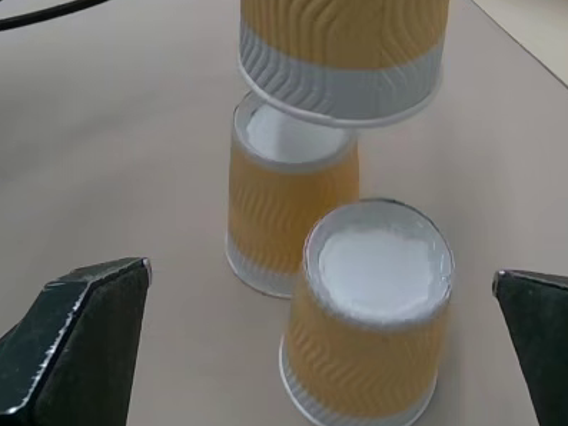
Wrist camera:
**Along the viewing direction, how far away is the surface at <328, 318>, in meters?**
0.186m

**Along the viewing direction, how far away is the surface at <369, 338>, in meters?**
0.183m

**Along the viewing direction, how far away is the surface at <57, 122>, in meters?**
0.356m

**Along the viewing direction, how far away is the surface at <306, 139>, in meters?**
0.231m

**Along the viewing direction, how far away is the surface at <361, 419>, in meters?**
0.221m

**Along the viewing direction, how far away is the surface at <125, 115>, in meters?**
0.359m

